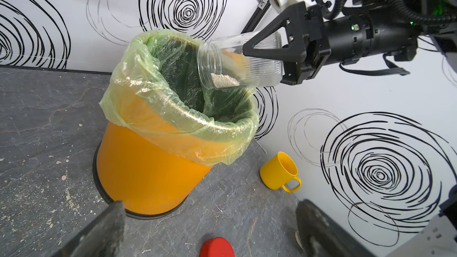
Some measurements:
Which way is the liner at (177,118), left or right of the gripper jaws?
left

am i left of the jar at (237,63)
yes

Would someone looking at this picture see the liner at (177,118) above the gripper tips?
yes

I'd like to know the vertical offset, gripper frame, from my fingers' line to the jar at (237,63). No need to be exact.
up: 0.01 m

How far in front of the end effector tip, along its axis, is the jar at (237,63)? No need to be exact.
0.21 m

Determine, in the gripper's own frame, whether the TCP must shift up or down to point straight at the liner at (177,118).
down

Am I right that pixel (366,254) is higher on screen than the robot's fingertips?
no

